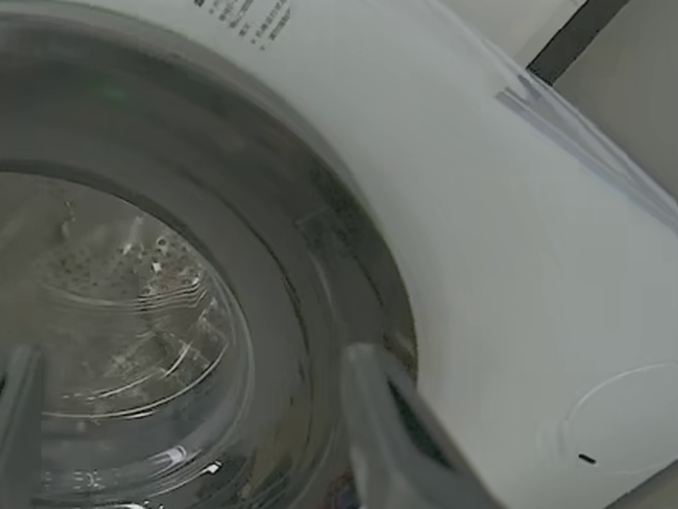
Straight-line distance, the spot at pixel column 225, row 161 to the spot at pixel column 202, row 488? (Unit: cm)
27.8

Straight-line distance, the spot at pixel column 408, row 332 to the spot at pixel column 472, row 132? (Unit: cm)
11.6

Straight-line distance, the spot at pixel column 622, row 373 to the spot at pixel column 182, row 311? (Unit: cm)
30.9

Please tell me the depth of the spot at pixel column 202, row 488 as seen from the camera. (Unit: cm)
54.7

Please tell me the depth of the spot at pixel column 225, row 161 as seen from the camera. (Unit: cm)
38.6

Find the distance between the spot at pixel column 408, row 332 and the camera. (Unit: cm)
45.3

